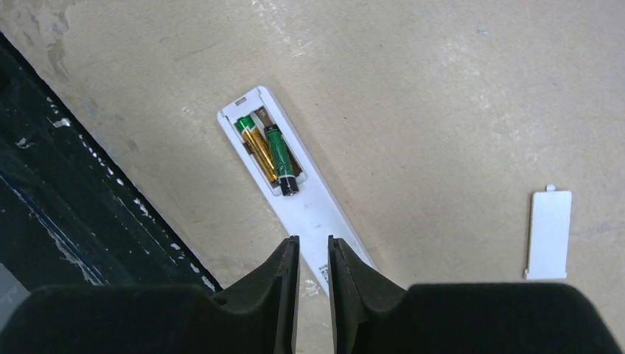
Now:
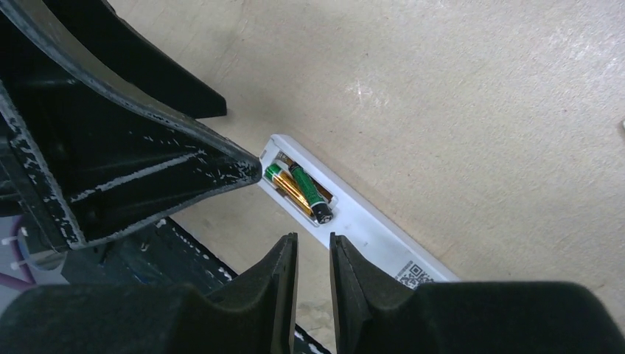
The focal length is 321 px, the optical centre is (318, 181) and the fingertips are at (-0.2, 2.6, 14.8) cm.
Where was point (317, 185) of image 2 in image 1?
[290, 156]
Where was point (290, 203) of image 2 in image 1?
[253, 163]
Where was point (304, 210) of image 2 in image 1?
[266, 174]
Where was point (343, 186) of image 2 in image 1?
[314, 164]
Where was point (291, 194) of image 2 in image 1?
[258, 154]
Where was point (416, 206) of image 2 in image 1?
[367, 202]
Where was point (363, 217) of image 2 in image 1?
[325, 202]
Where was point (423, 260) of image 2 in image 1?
[362, 252]
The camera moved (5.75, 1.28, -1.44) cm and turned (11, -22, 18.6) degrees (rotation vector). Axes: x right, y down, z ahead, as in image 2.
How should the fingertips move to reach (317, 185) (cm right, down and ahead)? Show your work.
Same point in image 1: (290, 156)
Lens distortion: small
Corrected for the turn = (290, 156) rotated by (-11, 22, -18.6) degrees = (418, 208)
Disparity in x = 418 − 317 = 101 px
Pixels from centre = 418 − 318 = 100 px
Depth = (focal length × move right − pixels from centre × move ahead) / disparity = (321 × 5.75 − 100 × (-1.44)) / 101 = (1845.75 − (-144)) / 101 = 1989.75 / 101 = 19.7 cm
Right of the camera = (x − centre x) × depth / focal length = (317 − 318) × 19.7 / 321 = -0.1 cm
Down from the camera = (y − centre y) × depth / focal length = (185 − 181) × 19.7 / 321 = 0.2 cm
Offset = (right, down, depth) − fingertips = (-0.1, 0.2, 19.7) − (-0.2, 2.6, 14.8) = (0.1, -2.4, 4.9) cm
Between the fingers? no
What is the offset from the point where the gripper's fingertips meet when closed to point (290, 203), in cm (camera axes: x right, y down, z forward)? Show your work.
Same point in image 1: (253, 163)
Lens distortion: small
Corrected for the turn = (253, 163) rotated by (-11, 22, -18.6) degrees = (384, 226)
Disparity in x = 384 − 290 = 94 px
Pixels from centre = 384 − 318 = 66 px
Depth = (focal length × move right − pixels from centre × move ahead) / disparity = (321 × 5.75 − 66 × (-1.44)) / 94 = (1845.75 − (-95.04)) / 94 = 1940.79 / 94 = 20.6 cm
Right of the camera = (x − centre x) × depth / focal length = (290 − 318) × 20.6 / 321 = -1.8 cm
Down from the camera = (y − centre y) × depth / focal length = (203 − 181) × 20.6 / 321 = 1.4 cm
Offset = (right, down, depth) − fingertips = (-1.8, 1.4, 20.6) − (-0.2, 2.6, 14.8) = (-1.6, -1.2, 5.8) cm
Between the fingers? no
